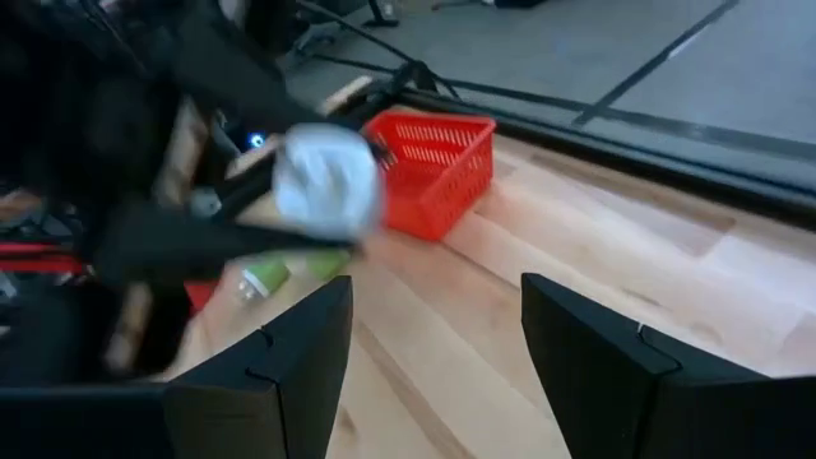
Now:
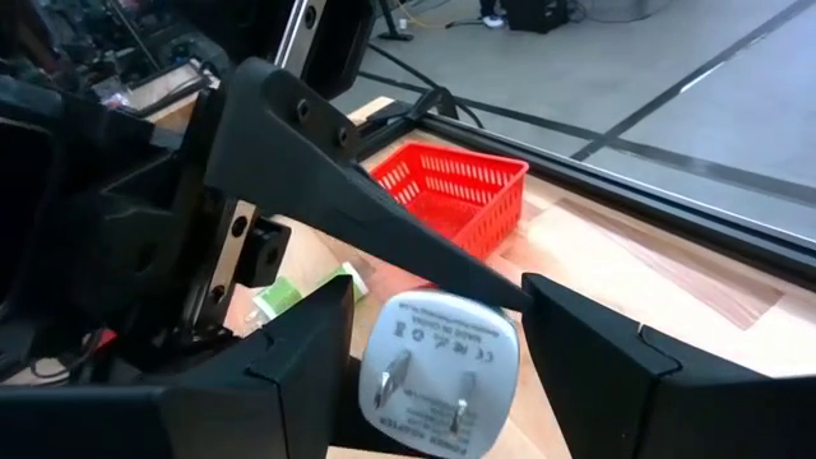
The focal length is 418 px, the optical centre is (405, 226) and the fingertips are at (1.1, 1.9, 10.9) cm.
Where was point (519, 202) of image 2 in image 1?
[489, 160]
